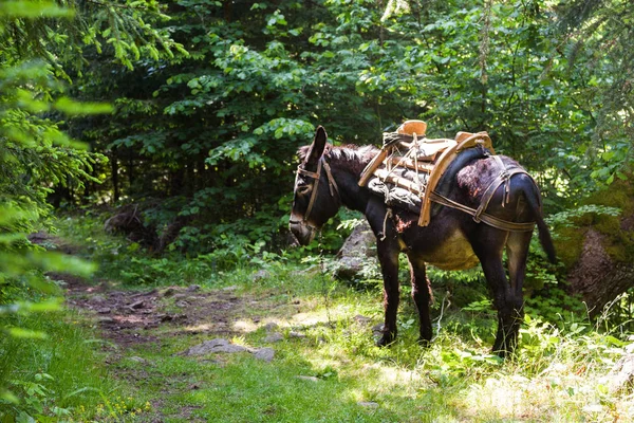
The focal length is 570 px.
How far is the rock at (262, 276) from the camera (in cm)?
1018.8
